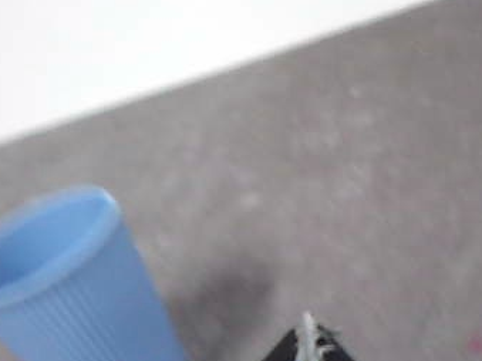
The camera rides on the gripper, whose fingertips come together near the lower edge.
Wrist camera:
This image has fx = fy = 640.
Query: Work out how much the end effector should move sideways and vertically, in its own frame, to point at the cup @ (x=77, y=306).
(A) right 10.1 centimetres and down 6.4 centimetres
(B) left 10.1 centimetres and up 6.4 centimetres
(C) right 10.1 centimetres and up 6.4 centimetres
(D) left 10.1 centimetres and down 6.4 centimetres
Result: D
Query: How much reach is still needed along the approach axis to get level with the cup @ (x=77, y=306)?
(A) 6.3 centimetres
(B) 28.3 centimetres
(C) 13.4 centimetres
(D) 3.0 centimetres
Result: C
